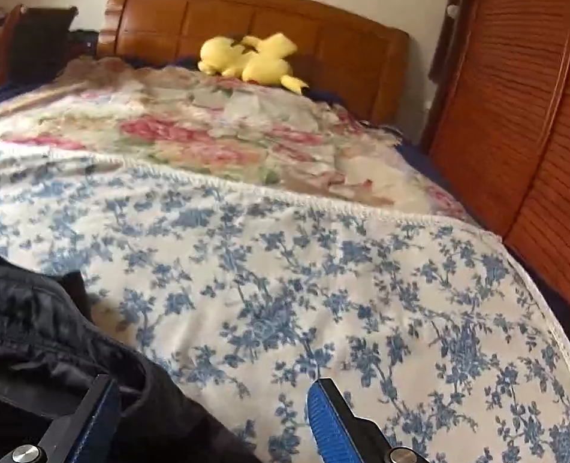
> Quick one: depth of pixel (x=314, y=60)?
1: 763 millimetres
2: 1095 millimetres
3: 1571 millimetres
3: 1571 millimetres
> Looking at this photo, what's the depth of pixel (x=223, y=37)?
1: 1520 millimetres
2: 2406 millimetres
1: 1520 millimetres
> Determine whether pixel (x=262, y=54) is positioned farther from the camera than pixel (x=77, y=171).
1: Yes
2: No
1: Yes
